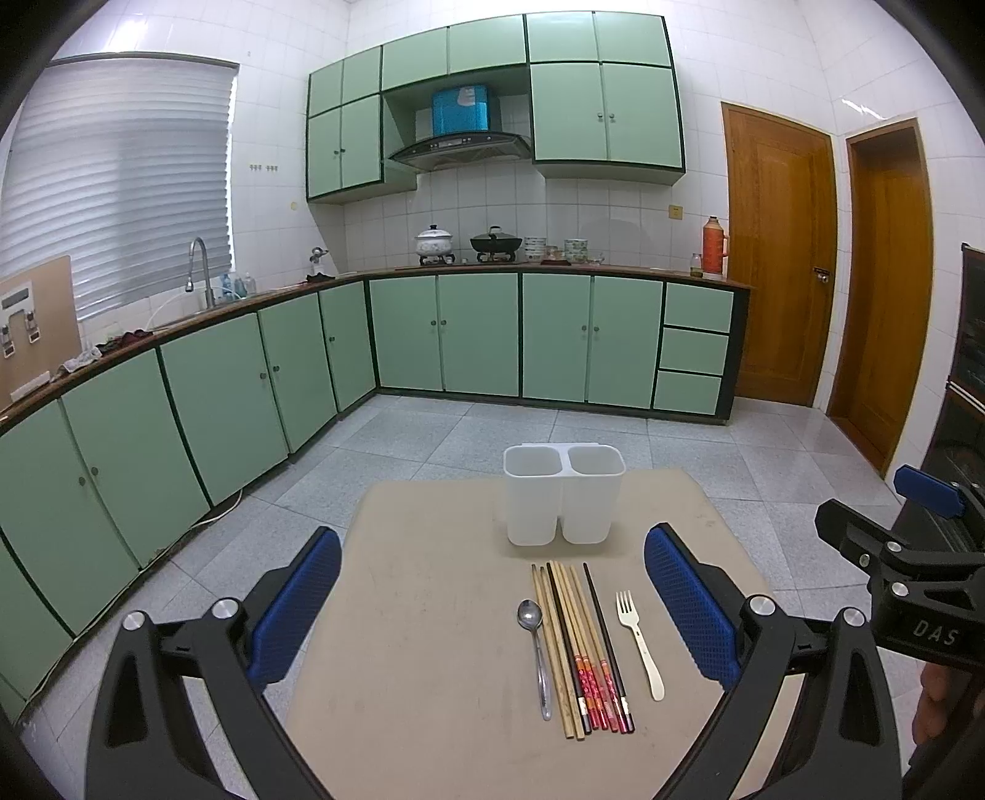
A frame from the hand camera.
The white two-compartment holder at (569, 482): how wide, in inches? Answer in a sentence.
My estimate is 5.6 inches.

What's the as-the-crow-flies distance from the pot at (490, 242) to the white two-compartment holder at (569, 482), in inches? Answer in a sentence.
My estimate is 73.8 inches.

